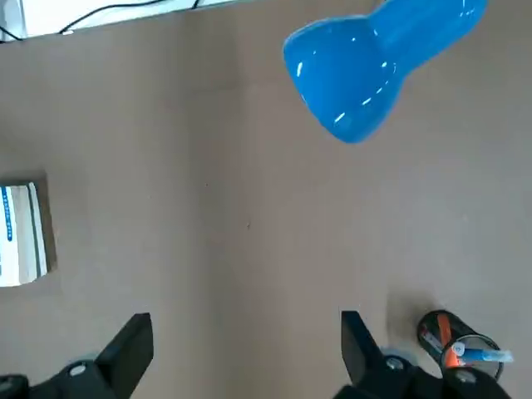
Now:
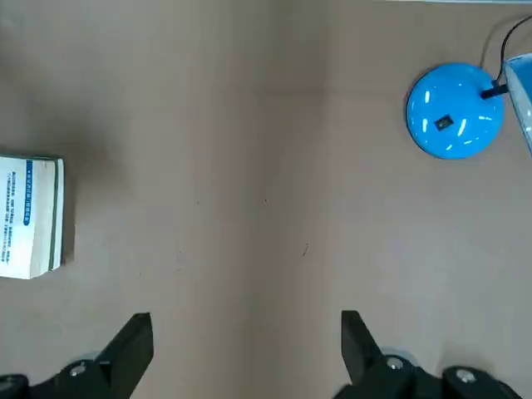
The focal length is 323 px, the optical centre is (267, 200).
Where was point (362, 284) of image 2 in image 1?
[305, 245]
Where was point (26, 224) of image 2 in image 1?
[9, 239]
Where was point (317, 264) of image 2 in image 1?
[262, 234]
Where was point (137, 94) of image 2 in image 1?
[85, 116]
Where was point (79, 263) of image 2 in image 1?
[63, 269]
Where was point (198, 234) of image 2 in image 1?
[156, 226]
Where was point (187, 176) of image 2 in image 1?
[138, 178]
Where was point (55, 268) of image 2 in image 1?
[42, 275]
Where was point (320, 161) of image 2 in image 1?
[248, 144]
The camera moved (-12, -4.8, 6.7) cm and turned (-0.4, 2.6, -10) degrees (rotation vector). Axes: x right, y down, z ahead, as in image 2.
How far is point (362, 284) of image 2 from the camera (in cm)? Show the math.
In image 1: (305, 245)
Lens distortion: small
Without the rotation = (305, 245) rotated by (0.4, -2.6, 10) degrees = (282, 247)
Disparity in x = 282 - 362 = -80 px
Pixels from centre = 282 - 267 = 15 px
Depth = (focal length · move right - pixels from centre · move ahead) / disparity = (323 · (-12) - 15 · 6.7) / (-80) = (-3876 - 100.5) / (-80) = -3976.5 / (-80) = 49.7 cm
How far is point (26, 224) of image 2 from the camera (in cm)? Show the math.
In image 1: (9, 239)
Lens distortion: small
Without the rotation = (9, 239) rotated by (0.4, -2.6, 10) degrees = (-19, 190)
Disparity in x = -19 - 26 = -45 px
Pixels from centre = -19 - 267 = -286 px
Depth = (focal length · move right - pixels from centre · move ahead) / disparity = (323 · (-12) - (-286) · 6.7) / (-45) = (-3876 - (-1916.2)) / (-45) = -1959.8 / (-45) = 43.6 cm
